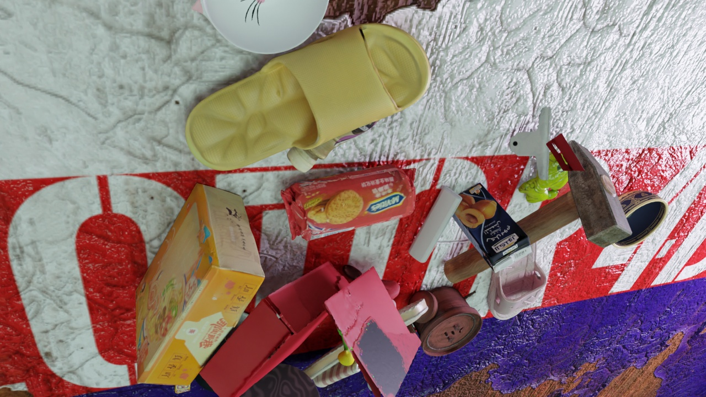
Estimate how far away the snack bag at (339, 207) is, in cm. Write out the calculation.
Edge pixels: (286, 214), (414, 188)
Actual size ≈ 16.9 cm
Size in the image = √((414 - 286)² + (214 - 188)²) = 131 px
Focal length ≈ 510 px
Depth = focal length · actual size / size in the image = 510 · 16.9 / 131 = 65.8 cm
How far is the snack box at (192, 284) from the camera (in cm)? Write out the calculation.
Edge pixels: (242, 198), (137, 382)
Actual size ≈ 25.4 cm
Size in the image = √((242 - 137)² + (382 - 198)²) = 212 px
Depth = focal length · actual size / size in the image = 510 · 25.4 / 212 = 61.1 cm
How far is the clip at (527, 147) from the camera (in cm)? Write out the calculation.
Edge pixels: (544, 107), (542, 179)
Actual size ≈ 10.2 cm
Size in the image = √((544 - 542)² + (179 - 107)²) = 72 px
Depth = focal length · actual size / size in the image = 510 · 10.2 / 72 = 72.2 cm
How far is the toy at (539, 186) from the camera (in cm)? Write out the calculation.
Edge pixels: (560, 165), (527, 201)
Actual size ≈ 7.5 cm
Size in the image = √((560 - 527)² + (201 - 165)²) = 49 px
Depth = focal length · actual size / size in the image = 510 · 7.5 / 49 = 78.1 cm
